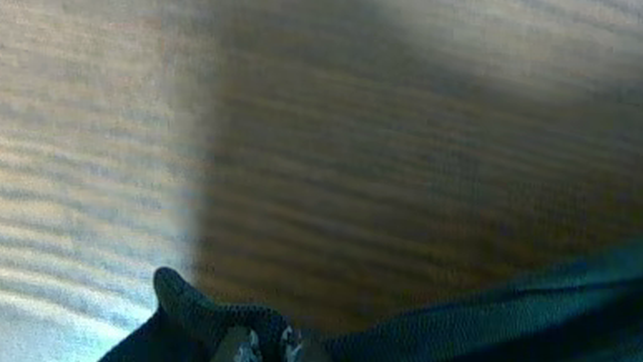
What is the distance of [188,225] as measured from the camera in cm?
24.7

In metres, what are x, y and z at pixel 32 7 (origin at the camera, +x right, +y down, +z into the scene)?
(-0.136, -0.082, 0.239)

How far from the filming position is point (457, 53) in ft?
0.896

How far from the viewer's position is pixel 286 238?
10.03 inches

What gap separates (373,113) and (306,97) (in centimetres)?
3.3

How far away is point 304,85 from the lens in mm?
259

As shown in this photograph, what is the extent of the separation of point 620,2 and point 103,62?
263 millimetres

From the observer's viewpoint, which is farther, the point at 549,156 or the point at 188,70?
the point at 549,156

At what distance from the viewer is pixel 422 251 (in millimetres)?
265

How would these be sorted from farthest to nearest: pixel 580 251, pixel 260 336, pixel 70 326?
pixel 580 251 > pixel 70 326 > pixel 260 336

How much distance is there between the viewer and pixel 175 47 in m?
0.250

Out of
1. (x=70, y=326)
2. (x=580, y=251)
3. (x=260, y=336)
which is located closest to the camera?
(x=260, y=336)

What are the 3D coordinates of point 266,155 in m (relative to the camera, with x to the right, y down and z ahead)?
(-0.027, -0.012, 0.255)

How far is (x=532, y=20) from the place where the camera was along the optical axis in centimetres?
28.1

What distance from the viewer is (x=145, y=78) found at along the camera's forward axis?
0.247 m

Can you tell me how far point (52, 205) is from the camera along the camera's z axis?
23.7cm

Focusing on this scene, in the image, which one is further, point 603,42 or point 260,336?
point 603,42

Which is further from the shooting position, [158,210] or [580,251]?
[580,251]

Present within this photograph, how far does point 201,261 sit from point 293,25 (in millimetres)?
121

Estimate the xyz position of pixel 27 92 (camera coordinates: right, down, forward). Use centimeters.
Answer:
(-13.7, -4.1, 23.7)

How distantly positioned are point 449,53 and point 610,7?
0.297 ft

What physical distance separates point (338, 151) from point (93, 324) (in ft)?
0.453

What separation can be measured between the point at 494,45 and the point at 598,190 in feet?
0.292
